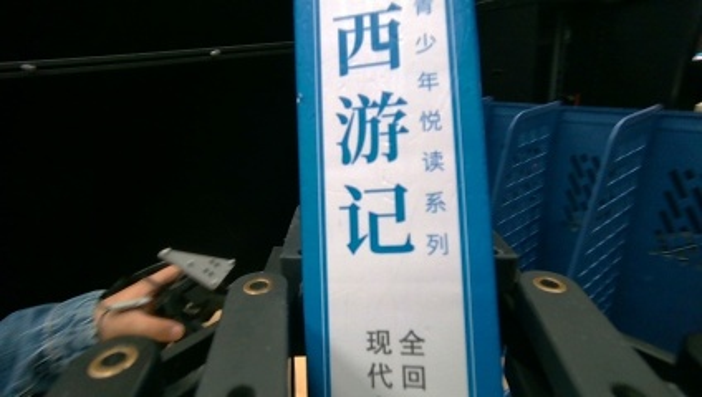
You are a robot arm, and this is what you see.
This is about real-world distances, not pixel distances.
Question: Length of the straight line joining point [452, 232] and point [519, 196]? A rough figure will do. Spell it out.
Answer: thirty-four centimetres

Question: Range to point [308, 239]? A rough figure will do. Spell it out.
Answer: seven centimetres

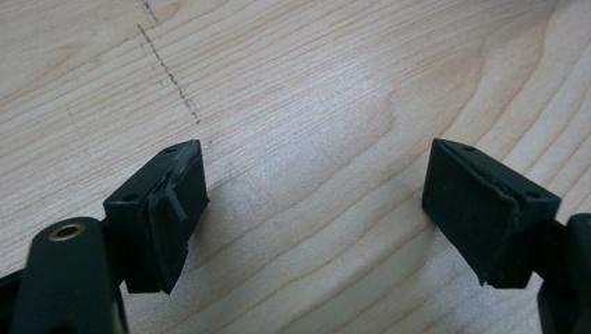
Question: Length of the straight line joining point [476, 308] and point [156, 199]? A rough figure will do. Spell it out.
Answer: ten centimetres

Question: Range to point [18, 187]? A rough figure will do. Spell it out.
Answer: eleven centimetres

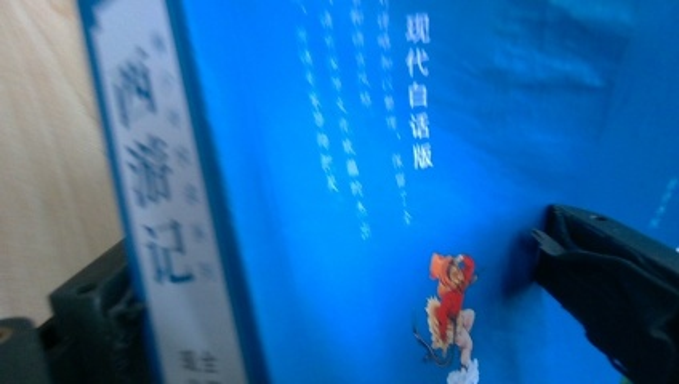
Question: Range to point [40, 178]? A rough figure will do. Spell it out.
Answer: ten centimetres

